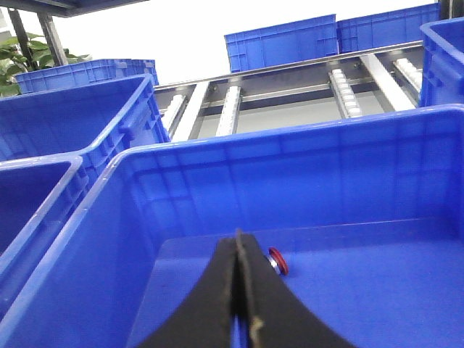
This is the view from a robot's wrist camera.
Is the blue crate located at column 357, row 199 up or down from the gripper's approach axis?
down

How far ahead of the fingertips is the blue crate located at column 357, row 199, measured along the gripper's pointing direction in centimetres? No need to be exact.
33

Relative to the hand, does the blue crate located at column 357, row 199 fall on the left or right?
right

